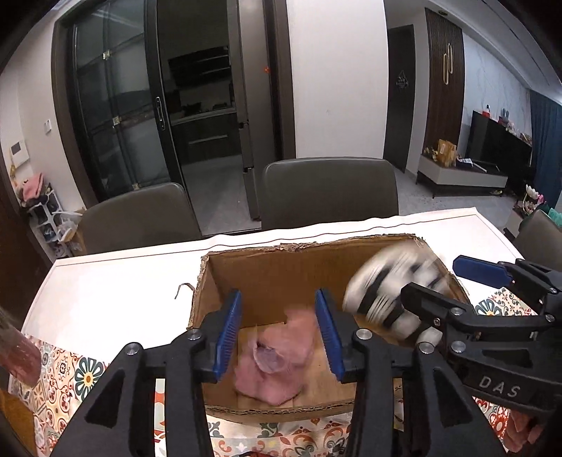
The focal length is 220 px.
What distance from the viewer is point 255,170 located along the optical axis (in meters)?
1.456

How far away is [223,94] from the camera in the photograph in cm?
260.8

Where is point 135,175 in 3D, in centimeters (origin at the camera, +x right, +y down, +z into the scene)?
(-98.9, -43.6, 120.9)

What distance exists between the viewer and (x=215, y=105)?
2704 mm

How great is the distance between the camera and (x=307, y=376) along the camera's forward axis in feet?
0.751

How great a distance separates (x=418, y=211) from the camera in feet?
5.777

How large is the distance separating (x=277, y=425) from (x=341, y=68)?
1375 millimetres

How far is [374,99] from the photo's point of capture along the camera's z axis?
981mm

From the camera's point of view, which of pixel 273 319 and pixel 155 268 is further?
pixel 155 268

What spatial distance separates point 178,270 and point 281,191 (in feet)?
0.966

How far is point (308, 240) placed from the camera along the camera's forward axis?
1.445 ft

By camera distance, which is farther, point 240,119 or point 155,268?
point 240,119

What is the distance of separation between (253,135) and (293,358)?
1.351m

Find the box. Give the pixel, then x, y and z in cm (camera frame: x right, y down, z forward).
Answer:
[281,267], at (0.3, 2.9, 21.8)

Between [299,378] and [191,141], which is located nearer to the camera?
[299,378]

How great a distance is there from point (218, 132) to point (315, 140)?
2.131 metres

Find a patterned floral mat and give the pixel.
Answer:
[70, 373]

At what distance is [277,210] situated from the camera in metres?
0.519

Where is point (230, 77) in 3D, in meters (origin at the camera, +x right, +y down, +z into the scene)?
(-0.698, -2.345, 2.441)
